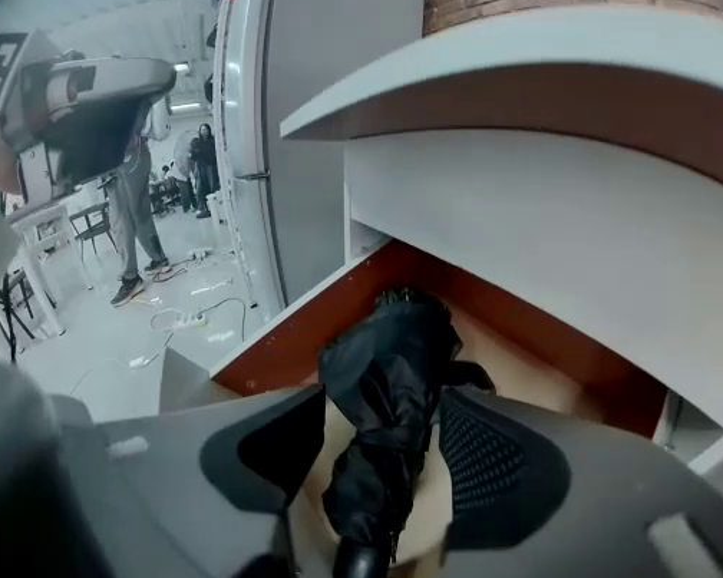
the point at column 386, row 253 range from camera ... 23.6 cm
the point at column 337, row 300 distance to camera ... 23.0 cm
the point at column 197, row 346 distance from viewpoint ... 88.4 cm
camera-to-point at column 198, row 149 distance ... 269.7 cm
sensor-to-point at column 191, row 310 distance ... 105.7 cm
